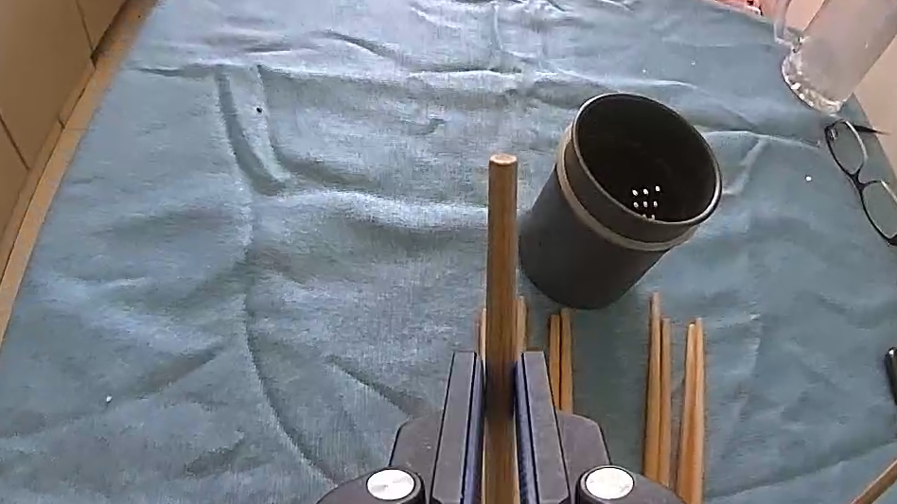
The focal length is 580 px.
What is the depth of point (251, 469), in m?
0.24
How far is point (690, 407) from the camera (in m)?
0.31
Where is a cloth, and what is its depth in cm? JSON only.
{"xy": [255, 282], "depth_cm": 29.3}
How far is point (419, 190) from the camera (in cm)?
35.4
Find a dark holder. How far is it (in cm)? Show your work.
Position in the image: (633, 183)
Edge pixels: (529, 278), (686, 121)
Size in the image = sqrt((686 - 529)^2 + (278 - 121)^2) = 222 px
Actual size ≈ 12.3 cm
Distance from the camera = focal length * actual size / size in the image = 580 * 12.3 / 222 = 32.1 cm
